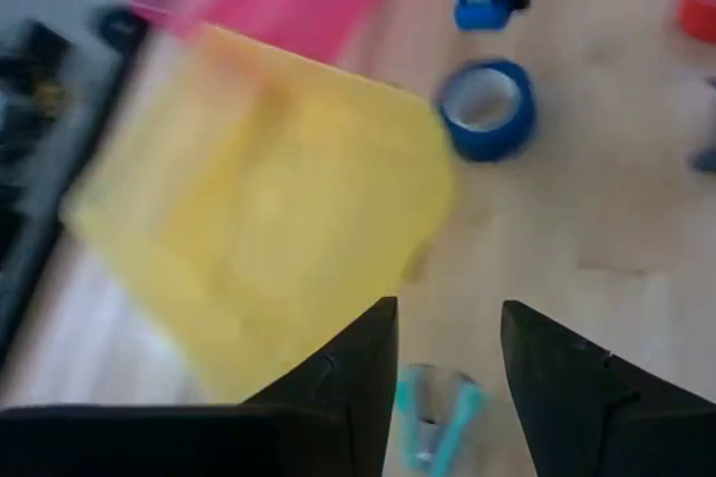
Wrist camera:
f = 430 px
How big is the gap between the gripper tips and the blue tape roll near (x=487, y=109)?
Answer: 19.5 cm
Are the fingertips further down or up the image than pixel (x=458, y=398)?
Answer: up
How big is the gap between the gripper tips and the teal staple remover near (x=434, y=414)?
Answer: 14.2 cm
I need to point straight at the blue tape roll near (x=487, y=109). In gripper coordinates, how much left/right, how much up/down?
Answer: 3.7 cm right / 4.2 cm up
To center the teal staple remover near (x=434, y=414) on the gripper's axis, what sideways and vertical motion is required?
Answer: 0.2 cm right / 11.1 cm down
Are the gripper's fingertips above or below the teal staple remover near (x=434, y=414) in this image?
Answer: above
